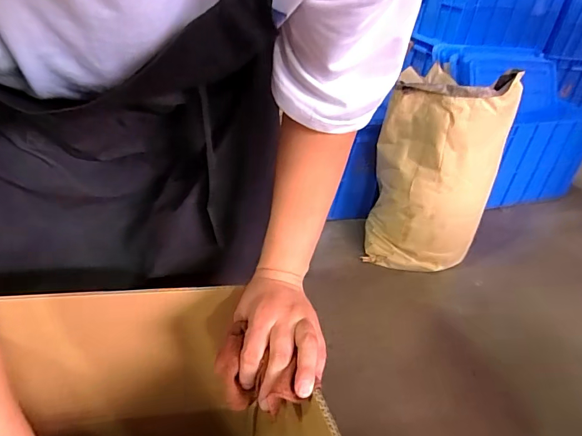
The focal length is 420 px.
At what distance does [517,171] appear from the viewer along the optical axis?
1756mm

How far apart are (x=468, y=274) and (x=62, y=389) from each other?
1222mm

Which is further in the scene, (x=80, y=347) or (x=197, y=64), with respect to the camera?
(x=80, y=347)

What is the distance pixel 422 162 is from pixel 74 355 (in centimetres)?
100.9

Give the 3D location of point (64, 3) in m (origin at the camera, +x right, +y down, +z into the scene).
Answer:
(-0.121, -0.115, 0.218)

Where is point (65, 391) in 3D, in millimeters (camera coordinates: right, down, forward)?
(-260, 200, 481)

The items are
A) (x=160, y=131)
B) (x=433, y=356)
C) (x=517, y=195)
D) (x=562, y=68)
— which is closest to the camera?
(x=160, y=131)

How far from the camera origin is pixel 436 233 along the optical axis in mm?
1270

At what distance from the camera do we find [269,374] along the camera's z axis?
37.7 cm

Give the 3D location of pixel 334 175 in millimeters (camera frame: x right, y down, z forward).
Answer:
(46, -45, 436)

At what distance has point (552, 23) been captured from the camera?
1.99 metres

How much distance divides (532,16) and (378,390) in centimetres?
183.7

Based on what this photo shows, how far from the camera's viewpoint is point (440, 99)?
1.11 m

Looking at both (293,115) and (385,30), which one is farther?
(293,115)

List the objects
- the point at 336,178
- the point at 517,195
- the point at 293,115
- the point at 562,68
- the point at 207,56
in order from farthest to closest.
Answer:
1. the point at 562,68
2. the point at 517,195
3. the point at 336,178
4. the point at 293,115
5. the point at 207,56

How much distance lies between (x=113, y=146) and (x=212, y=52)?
0.28 metres

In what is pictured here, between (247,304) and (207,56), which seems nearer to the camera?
(207,56)

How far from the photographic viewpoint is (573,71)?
7.260ft

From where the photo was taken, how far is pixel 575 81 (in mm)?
2228

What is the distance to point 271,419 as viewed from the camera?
54.4cm

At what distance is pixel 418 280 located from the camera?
4.331ft

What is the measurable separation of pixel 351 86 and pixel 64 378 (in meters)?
0.44

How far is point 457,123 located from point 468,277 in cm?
51.7
